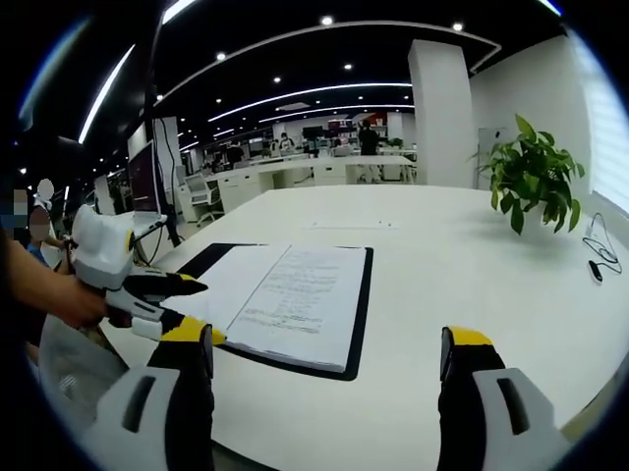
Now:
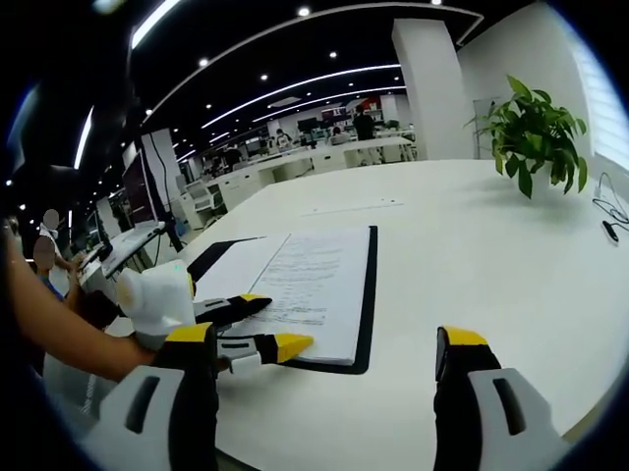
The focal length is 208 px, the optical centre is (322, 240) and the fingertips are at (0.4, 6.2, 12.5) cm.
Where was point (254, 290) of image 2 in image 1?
[254, 296]
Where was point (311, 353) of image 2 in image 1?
[305, 358]
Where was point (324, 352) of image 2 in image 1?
[318, 358]
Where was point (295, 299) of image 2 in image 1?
[293, 308]
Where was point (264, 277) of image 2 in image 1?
[265, 284]
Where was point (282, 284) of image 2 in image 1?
[281, 292]
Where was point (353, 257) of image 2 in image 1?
[349, 275]
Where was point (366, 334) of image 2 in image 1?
[356, 345]
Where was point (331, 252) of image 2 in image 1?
[329, 268]
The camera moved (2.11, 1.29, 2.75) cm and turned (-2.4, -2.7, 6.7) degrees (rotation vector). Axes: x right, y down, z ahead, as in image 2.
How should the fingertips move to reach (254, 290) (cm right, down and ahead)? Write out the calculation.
In image 1: (254, 296)
Lens distortion: small
Without the rotation = (254, 296) rotated by (2.4, 2.7, -6.7) degrees = (272, 293)
Shift in x = 272 − 254 = 18 px
Pixels from centre = 272 − 322 = -50 px
Depth = (focal length × move right − pixels from centre × move ahead) ÷ shift = (208 × 2.11 − (-50) × 2.75) ÷ 18 = (438.88 − (-137.5)) ÷ 18 = 576.38 ÷ 18 = 32.0 cm
Right of the camera ≈ -11.3 cm
Down from the camera ≈ 8.3 cm
From the fingertips = (right, down, depth) − fingertips = (-11.3, 8.3, 32.0) − (0.4, 6.2, 12.5) = (-11.7, 2.1, 19.5) cm
Between the fingers? no
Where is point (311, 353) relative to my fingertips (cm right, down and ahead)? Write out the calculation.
In image 1: (305, 358)
Lens distortion: too large to triangulate
Depth by eye ≈ 20.2 cm
Right of the camera ≈ -1.3 cm
Down from the camera ≈ 12.4 cm
From the fingertips = (right, down, depth) − fingertips = (-1.3, 12.4, 20.2) − (0.4, 6.2, 12.5) = (-1.7, 6.2, 7.7) cm
Between the fingers? no
